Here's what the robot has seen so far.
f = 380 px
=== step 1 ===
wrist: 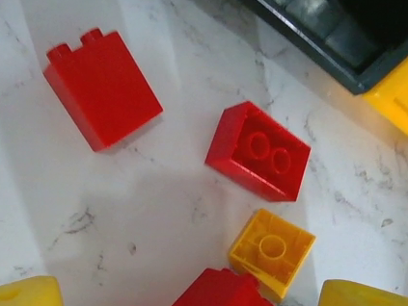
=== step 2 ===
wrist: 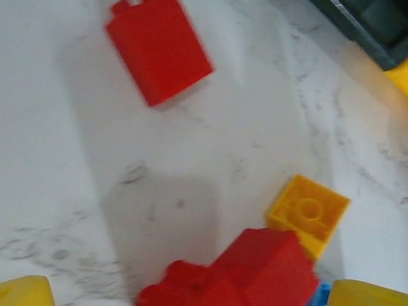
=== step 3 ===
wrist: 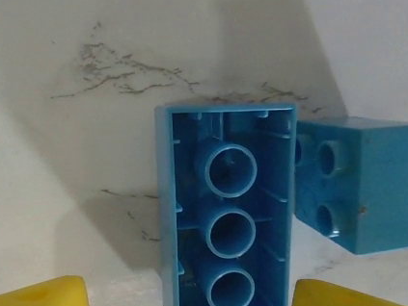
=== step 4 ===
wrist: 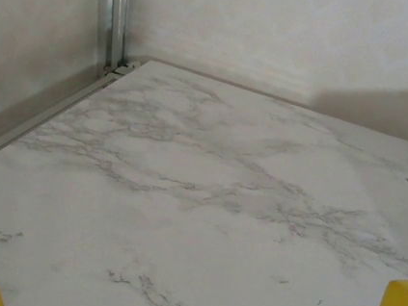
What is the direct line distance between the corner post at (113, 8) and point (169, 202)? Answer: about 12.6 inches
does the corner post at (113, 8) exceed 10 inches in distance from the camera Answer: yes
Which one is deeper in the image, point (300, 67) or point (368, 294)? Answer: point (300, 67)
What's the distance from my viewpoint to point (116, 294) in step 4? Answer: about 8.3 inches
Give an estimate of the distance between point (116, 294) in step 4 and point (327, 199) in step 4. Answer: about 7.8 inches
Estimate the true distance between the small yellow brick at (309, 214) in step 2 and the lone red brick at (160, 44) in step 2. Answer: about 4.5 inches
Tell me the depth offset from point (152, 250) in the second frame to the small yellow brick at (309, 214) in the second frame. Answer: about 1.4 inches
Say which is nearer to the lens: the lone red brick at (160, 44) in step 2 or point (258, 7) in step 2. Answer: the lone red brick at (160, 44) in step 2
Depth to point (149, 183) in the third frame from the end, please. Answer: about 6.5 inches
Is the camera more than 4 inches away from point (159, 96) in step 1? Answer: yes
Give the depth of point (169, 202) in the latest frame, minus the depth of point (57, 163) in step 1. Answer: 5.4 inches
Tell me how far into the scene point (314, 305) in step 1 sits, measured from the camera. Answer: about 8.9 inches
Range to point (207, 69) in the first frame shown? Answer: about 7.8 inches
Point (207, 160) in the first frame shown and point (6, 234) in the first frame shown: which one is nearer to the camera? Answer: point (6, 234) in the first frame shown
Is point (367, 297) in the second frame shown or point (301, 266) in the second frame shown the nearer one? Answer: point (367, 297) in the second frame shown
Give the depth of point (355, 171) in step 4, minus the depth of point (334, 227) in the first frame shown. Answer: 4.9 inches
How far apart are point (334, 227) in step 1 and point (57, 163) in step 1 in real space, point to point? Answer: about 7.0 inches
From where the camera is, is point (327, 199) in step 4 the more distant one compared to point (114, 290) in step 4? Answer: yes
